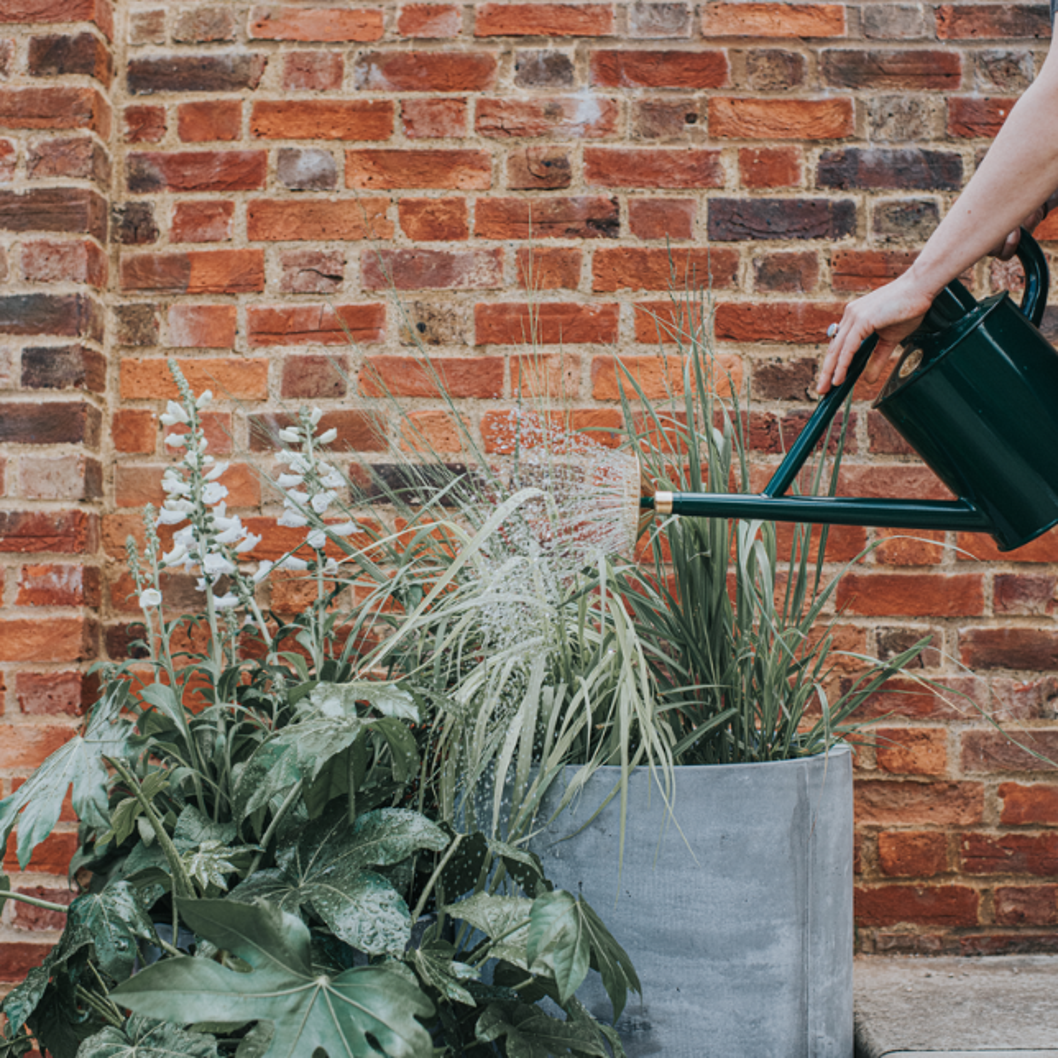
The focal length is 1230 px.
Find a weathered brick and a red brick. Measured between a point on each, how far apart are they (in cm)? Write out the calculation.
Weathered brick: pixel (781, 219), depth: about 180.5 cm
Red brick: pixel (197, 375), depth: about 181.1 cm
Offset across the image: about 88.8 cm
Depth offset = 181.1 - 180.5 = 0.6 cm
Distance = sqrt(offset across the image^2 + depth offset^2) = sqrt(88.8^2 + 0.6^2) = 88.8 cm
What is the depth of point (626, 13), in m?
1.818
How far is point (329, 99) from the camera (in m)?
1.831
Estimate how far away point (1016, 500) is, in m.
1.140
